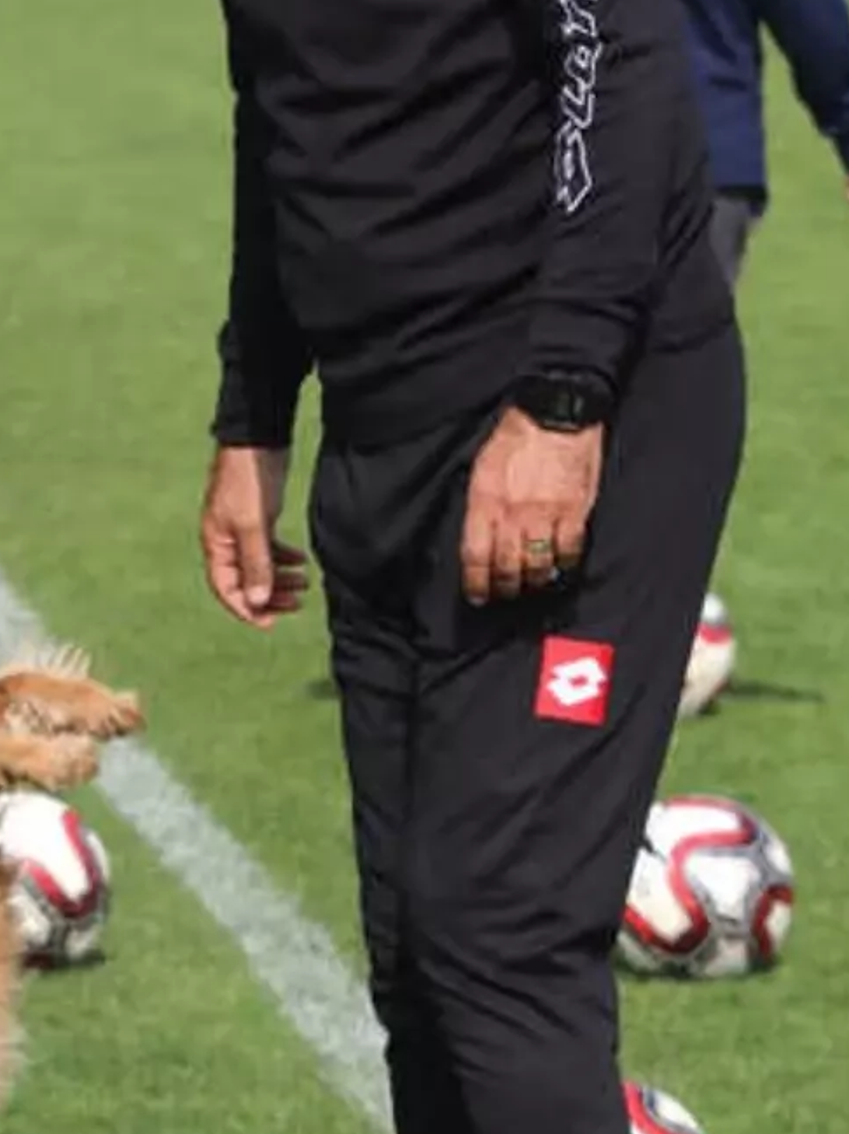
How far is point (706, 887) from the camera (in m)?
7.914
